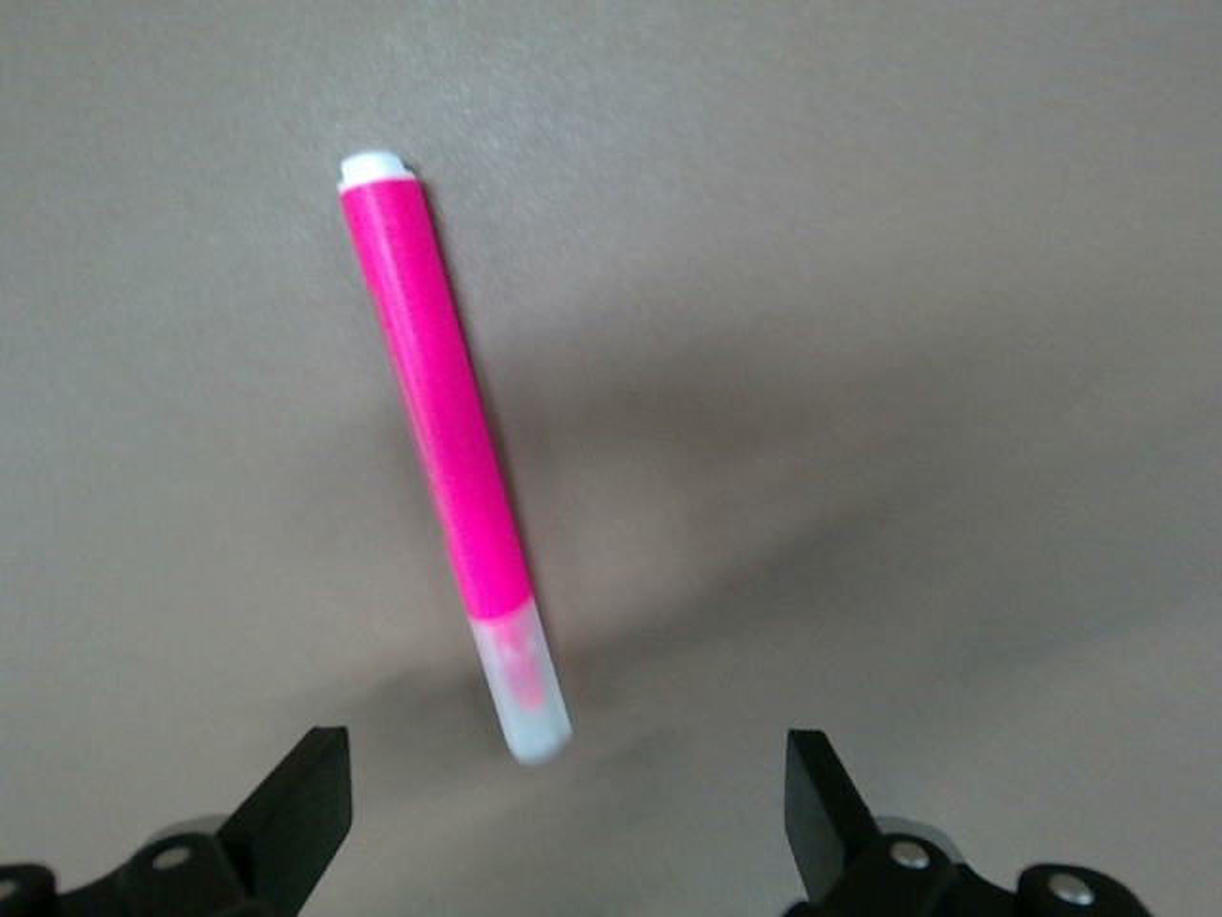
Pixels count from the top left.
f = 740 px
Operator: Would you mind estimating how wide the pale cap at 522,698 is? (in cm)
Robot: 1.5 centimetres
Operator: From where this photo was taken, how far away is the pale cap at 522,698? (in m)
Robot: 0.170 metres
